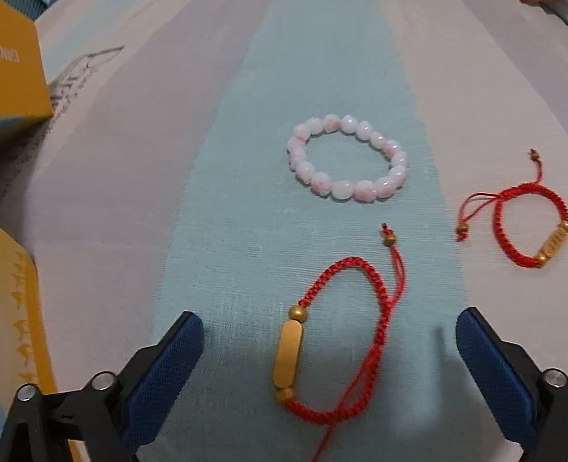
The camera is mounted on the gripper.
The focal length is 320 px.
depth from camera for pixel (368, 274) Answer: 139 mm
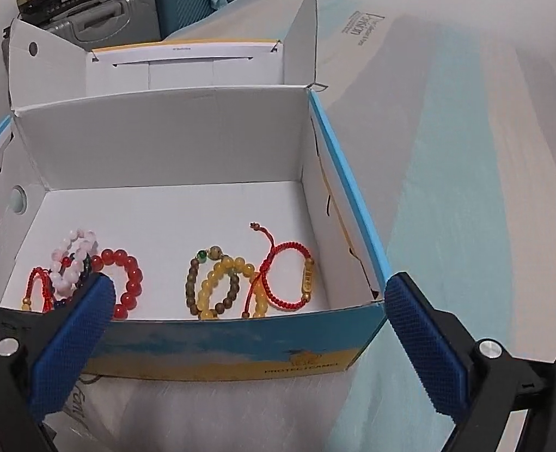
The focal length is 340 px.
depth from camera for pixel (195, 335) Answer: 160 mm
